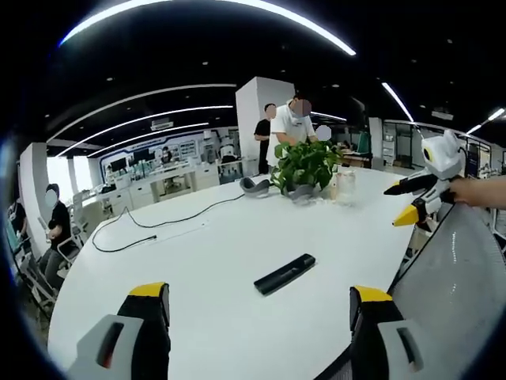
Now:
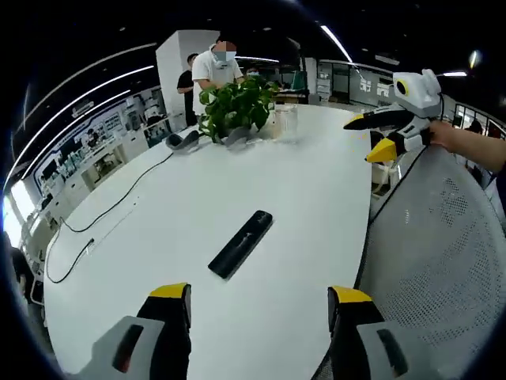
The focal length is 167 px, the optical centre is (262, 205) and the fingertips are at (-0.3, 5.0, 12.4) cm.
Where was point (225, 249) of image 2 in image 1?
[271, 274]
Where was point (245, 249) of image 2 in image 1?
[287, 278]
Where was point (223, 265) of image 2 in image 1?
[266, 285]
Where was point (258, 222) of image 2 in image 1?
[303, 261]
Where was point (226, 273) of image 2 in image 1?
[266, 291]
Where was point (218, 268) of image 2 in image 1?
[261, 286]
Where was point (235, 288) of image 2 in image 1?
[270, 304]
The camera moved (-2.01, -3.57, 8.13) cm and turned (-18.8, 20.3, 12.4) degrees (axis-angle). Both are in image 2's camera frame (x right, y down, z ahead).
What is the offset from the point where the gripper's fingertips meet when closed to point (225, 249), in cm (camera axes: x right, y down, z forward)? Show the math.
Match in image 1: (271, 274)
Lens distortion: too large to triangulate
Depth ≈ 27.1 cm
Right of the camera ≈ -6.2 cm
Down from the camera ≈ 7.5 cm
From the fingertips = (right, down, depth) - fingertips = (-6.2, 7.5, 27.1) - (-0.3, 5.0, 12.4) = (-5.9, 2.5, 14.7) cm
Between the fingers? no
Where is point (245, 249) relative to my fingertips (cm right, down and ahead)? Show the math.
Match in image 1: (287, 278)
Lens distortion: too large to triangulate
Depth ≈ 27.2 cm
Right of the camera ≈ -2.8 cm
Down from the camera ≈ 7.4 cm
From the fingertips = (right, down, depth) - fingertips = (-2.8, 7.4, 27.2) - (-0.3, 5.0, 12.4) = (-2.5, 2.4, 14.8) cm
Between the fingers? no
